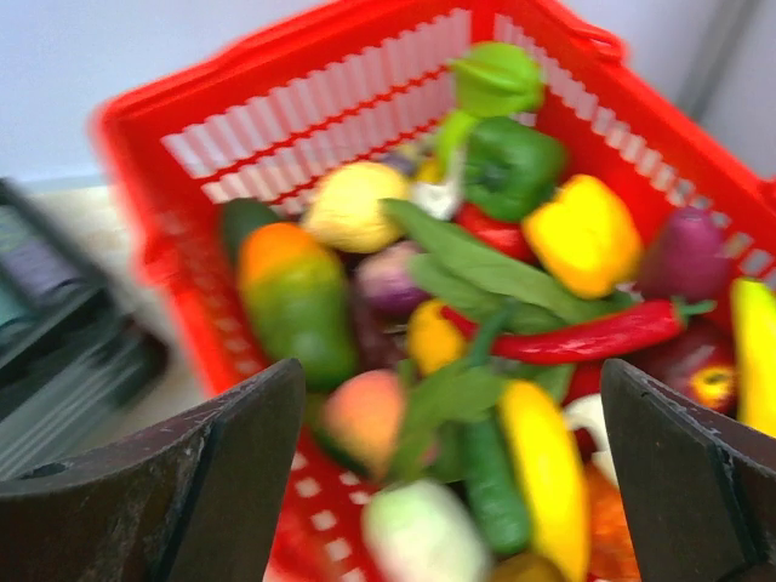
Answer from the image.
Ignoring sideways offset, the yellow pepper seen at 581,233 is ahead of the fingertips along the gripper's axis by 18.8 cm.
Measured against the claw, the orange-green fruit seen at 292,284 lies left.
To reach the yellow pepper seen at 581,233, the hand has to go right.
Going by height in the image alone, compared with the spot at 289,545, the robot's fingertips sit higher.
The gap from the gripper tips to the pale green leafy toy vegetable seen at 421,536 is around 16.2 cm.
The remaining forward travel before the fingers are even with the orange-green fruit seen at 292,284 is 13.7 cm.
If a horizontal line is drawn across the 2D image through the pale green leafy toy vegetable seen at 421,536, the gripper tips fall above it.
